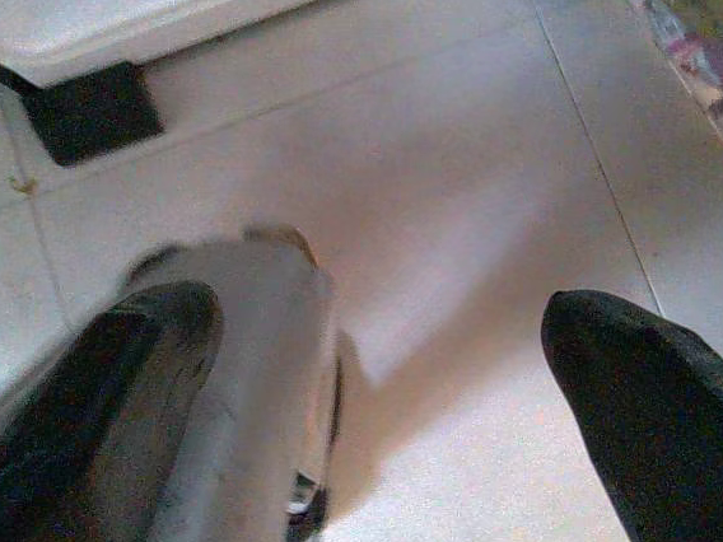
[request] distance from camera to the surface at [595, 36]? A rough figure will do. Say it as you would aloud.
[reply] five hundred three millimetres
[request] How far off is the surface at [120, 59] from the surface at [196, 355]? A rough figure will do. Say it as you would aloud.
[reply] five hundred seven millimetres
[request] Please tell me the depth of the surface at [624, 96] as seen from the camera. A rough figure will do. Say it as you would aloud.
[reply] five hundred one millimetres
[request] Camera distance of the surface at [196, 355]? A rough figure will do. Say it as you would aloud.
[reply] ninety-two millimetres
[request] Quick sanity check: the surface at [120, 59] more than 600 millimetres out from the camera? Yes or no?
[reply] no
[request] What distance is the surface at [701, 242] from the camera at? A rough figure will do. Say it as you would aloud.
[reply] four hundred ninety-five millimetres
